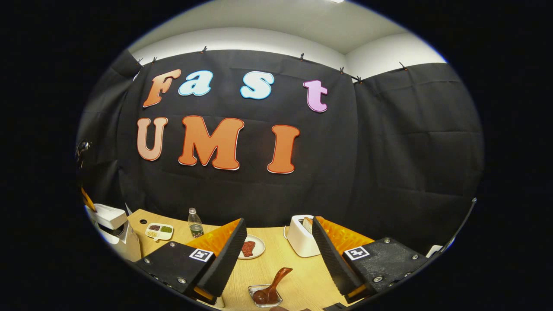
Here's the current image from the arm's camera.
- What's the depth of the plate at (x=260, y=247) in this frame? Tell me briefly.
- I'd estimate 51.0 centimetres.
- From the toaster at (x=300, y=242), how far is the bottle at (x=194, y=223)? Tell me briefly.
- Roughly 44.5 centimetres in a straight line.
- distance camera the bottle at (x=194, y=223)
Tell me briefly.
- Around 44.3 centimetres.
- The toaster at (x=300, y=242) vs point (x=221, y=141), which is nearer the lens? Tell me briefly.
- The toaster at (x=300, y=242) sits closer.
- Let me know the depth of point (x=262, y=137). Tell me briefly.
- It's 76.5 centimetres away.
